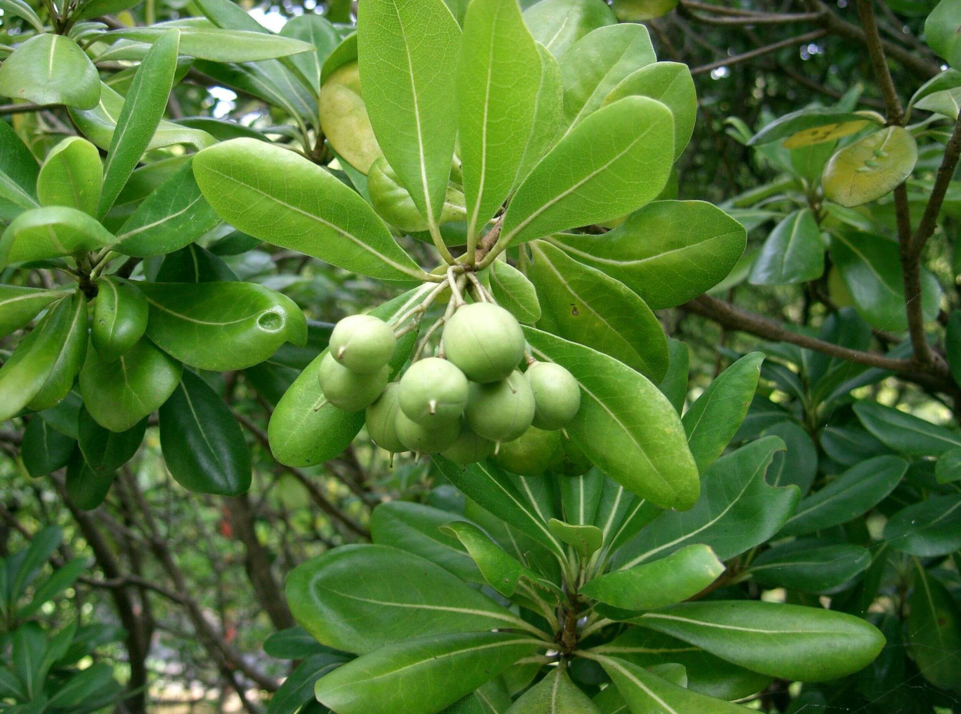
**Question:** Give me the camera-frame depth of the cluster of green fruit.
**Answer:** 15 cm, roughly.

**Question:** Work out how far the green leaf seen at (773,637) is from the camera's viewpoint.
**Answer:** Maybe 19 cm.

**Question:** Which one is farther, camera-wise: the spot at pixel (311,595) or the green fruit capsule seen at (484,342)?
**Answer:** The farther one is the spot at pixel (311,595).

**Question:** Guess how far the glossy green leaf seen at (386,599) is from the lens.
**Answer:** The glossy green leaf seen at (386,599) sits about 21 cm away.

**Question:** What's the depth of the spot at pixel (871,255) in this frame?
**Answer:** Roughly 29 cm from the viewpoint.

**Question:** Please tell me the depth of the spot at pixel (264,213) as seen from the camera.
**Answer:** Approximately 17 cm.

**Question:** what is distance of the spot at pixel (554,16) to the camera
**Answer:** The camera is 22 cm from the spot at pixel (554,16).

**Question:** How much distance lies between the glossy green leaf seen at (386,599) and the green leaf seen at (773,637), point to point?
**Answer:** Just about 8 cm.

